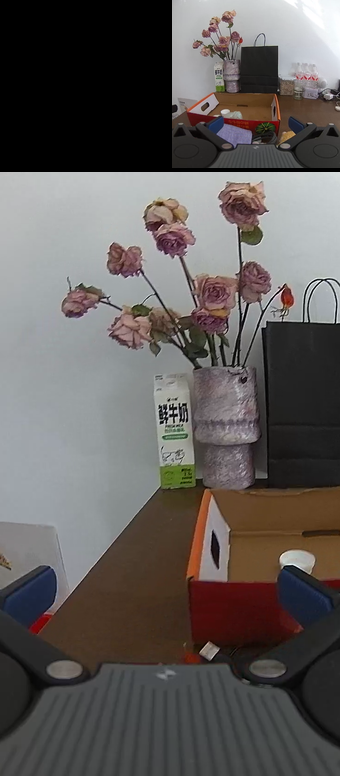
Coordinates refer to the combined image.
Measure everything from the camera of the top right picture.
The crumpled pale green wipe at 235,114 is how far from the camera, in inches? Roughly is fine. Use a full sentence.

In camera coordinates, the crumpled pale green wipe at 235,114 has a depth of 12 in.

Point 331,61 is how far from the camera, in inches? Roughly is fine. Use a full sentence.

In camera coordinates, point 331,61 has a depth of 25 in.

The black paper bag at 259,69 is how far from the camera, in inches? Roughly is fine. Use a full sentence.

In camera coordinates, the black paper bag at 259,69 has a depth of 26 in.

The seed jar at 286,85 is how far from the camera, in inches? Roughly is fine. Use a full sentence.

In camera coordinates, the seed jar at 286,85 has a depth of 25 in.

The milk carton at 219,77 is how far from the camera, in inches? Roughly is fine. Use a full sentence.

In camera coordinates, the milk carton at 219,77 has a depth of 29 in.

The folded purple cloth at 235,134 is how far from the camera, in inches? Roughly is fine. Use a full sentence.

In camera coordinates, the folded purple cloth at 235,134 has a depth of 8 in.

